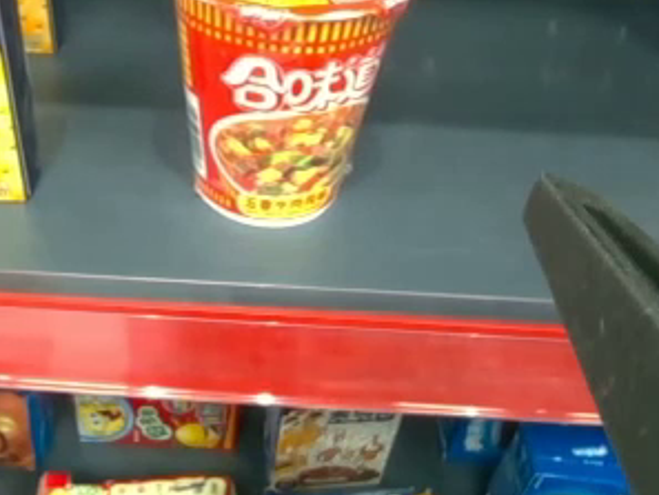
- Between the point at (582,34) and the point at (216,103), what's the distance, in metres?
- approx. 0.294 metres
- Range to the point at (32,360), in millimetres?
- approx. 266 millimetres
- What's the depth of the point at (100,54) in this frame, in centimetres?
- approx. 38.8 centimetres
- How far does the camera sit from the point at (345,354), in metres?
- approx. 0.279 metres
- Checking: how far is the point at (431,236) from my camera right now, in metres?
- approx. 0.312 metres
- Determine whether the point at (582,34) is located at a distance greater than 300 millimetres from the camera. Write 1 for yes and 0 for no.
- 1
